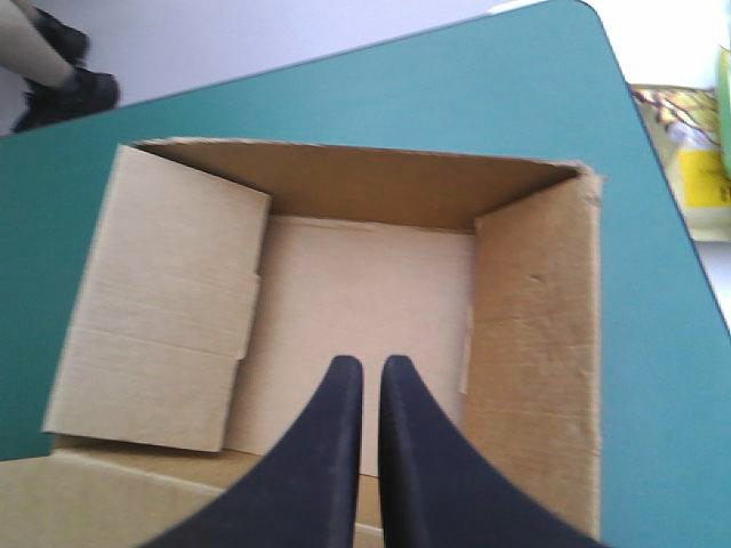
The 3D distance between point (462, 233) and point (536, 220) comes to 0.084 m.
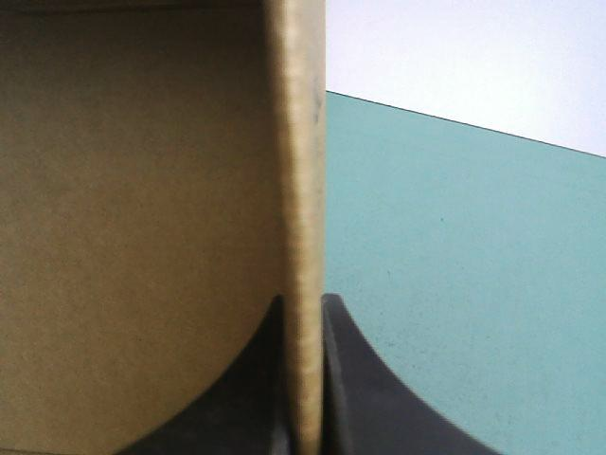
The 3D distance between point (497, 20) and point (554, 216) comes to 0.252 m.
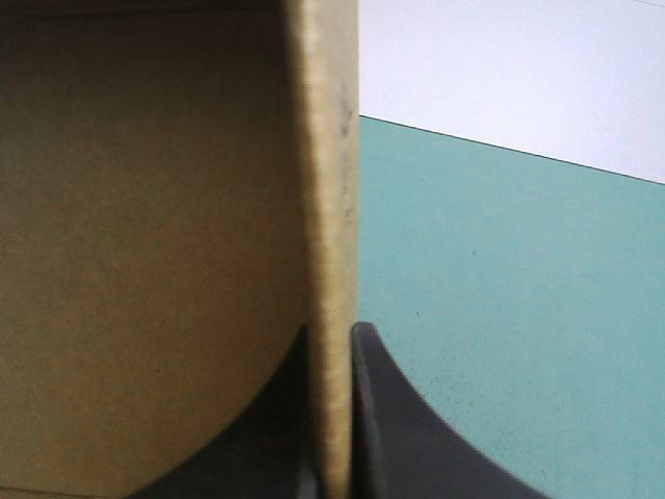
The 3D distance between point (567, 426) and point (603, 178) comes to 0.274 m.
